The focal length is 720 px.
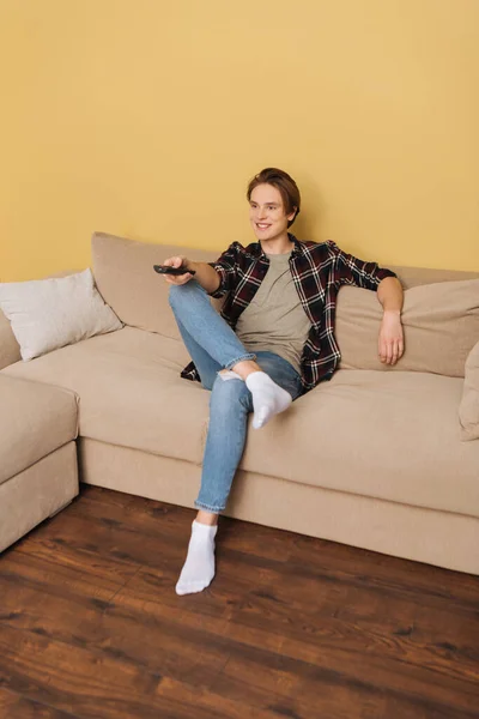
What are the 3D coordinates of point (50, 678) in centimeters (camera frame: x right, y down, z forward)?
(-44, 74, 168)

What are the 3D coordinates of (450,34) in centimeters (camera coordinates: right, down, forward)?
(73, -113, 250)

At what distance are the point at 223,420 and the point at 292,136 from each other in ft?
4.29

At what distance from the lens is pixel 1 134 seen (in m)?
3.42

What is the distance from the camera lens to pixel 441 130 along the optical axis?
102 inches

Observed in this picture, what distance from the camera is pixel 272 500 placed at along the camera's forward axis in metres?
2.21

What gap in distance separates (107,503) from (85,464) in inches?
6.0

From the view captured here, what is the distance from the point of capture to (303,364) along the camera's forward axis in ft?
8.25

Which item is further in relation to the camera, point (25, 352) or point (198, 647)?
point (25, 352)

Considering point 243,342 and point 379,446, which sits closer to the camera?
point 379,446

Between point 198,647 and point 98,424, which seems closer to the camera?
point 198,647

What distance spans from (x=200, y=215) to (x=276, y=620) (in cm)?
179

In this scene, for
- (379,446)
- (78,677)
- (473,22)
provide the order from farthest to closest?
(473,22), (379,446), (78,677)

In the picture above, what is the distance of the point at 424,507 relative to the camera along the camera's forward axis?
205 cm

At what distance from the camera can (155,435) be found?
2.26 metres

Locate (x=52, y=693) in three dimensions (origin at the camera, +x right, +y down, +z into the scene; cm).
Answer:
(-43, 76, 164)

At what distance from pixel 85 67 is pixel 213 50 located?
2.08 feet

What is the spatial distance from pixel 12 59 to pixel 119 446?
6.46 ft

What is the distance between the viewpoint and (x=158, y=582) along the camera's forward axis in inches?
80.0

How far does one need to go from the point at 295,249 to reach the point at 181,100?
0.90 meters

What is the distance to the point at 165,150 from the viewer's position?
3072mm

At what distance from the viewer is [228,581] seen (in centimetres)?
204

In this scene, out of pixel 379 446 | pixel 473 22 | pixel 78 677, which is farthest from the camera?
pixel 473 22
